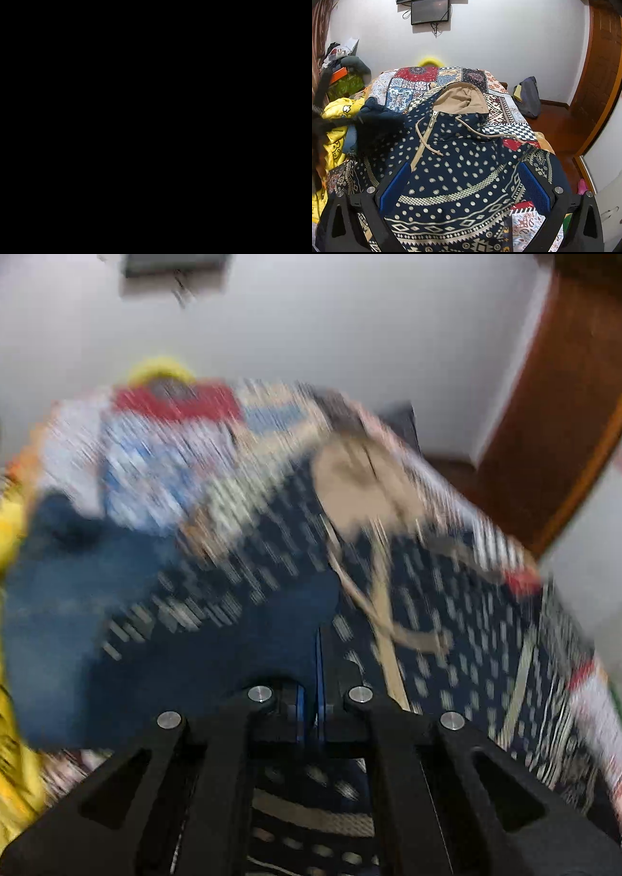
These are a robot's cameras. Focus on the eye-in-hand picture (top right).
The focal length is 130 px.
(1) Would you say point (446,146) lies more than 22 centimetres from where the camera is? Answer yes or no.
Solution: Yes
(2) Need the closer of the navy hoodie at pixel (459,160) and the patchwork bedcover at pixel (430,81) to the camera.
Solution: navy hoodie
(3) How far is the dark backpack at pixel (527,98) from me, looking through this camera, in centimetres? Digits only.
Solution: 129.2
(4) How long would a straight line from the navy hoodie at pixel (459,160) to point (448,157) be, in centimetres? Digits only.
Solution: 2.6
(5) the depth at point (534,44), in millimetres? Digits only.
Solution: 1113
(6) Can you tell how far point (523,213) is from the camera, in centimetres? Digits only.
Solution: 18.6
